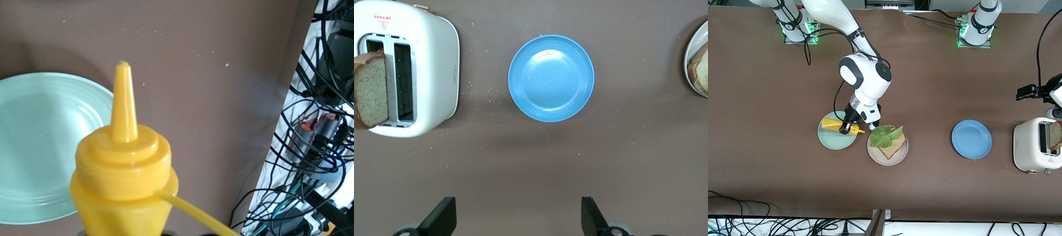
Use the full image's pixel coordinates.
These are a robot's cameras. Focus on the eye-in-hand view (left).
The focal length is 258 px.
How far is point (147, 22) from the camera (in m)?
0.27
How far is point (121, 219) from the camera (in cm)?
9.0
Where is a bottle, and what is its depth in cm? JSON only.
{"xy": [123, 165], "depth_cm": 8.9}
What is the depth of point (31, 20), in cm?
22.0
